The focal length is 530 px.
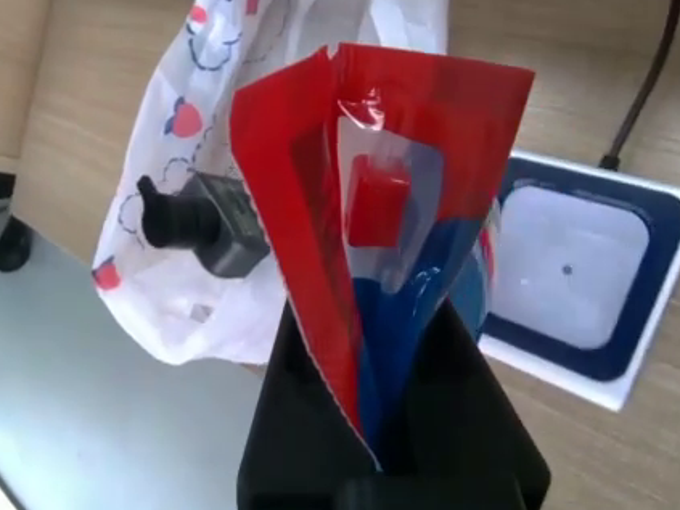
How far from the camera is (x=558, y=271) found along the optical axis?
24.8cm

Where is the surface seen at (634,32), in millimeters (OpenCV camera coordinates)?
(157, -119, 287)

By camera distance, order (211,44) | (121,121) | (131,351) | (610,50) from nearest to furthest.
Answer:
(610,50), (211,44), (121,121), (131,351)

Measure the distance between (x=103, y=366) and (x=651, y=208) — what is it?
5.773ft

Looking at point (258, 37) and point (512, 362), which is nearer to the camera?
point (512, 362)

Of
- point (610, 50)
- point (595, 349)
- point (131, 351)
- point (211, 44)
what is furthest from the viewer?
point (131, 351)

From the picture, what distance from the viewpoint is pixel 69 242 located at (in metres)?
0.55

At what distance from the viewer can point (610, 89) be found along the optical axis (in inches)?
11.54

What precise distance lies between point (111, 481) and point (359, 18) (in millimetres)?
1743

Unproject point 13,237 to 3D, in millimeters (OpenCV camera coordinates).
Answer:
(-1201, -66, 1842)

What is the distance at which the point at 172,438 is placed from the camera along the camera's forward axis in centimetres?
151.3

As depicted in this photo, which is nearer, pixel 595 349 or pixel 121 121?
pixel 595 349

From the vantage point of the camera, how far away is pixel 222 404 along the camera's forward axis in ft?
4.67

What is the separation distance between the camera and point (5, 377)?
200.1cm

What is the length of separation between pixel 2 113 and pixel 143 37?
9.35 inches

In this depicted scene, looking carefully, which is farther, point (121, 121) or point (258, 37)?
point (121, 121)

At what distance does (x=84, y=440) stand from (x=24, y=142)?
56.90 inches

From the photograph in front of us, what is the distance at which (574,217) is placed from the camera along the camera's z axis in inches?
9.52

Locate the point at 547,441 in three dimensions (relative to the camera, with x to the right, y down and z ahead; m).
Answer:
(0.118, 0.107, 0.307)

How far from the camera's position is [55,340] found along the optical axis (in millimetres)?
1828

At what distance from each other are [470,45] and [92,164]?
0.40 metres

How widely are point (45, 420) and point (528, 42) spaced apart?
2.08 meters

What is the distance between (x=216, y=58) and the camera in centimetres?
39.0
